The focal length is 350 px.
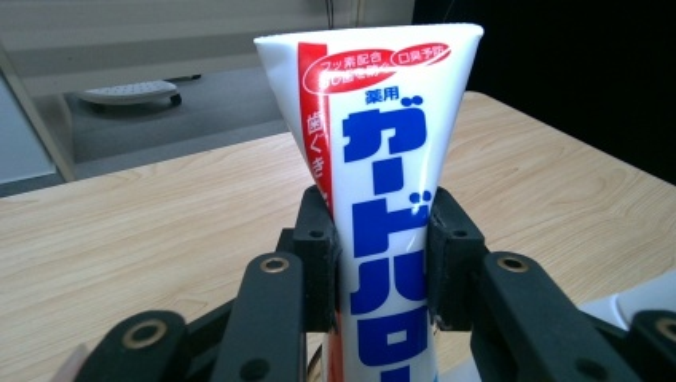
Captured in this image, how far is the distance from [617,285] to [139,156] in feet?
4.66

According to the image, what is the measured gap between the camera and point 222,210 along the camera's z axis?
304mm

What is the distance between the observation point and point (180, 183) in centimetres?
33.0

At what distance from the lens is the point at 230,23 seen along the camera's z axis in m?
1.15

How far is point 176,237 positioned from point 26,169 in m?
1.14

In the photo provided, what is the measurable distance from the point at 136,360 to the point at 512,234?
0.31m

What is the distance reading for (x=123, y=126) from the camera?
1.44 meters

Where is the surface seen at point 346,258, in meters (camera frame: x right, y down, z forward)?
(0.002, 0.016, 0.084)

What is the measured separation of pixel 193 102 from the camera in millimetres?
1651

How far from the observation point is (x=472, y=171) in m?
0.38

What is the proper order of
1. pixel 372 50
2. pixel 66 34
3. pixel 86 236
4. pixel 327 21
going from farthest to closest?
pixel 327 21 → pixel 66 34 → pixel 86 236 → pixel 372 50

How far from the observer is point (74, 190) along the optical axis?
1.022 ft

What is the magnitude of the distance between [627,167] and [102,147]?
1554 mm

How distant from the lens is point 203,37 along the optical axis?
1135 millimetres

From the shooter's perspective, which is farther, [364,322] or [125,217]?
[125,217]

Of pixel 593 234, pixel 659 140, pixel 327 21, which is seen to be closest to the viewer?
pixel 593 234

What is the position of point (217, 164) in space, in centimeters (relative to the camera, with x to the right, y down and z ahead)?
(-12.5, -2.8, 35.8)

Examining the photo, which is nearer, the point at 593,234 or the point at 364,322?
the point at 364,322

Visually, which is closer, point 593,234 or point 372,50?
point 372,50

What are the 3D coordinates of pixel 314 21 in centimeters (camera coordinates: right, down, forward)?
(-9.0, -64.8, 131.3)

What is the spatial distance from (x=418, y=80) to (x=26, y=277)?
29.9 centimetres

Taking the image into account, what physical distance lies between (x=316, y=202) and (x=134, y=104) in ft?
5.98

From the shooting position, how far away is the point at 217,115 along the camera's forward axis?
1570mm
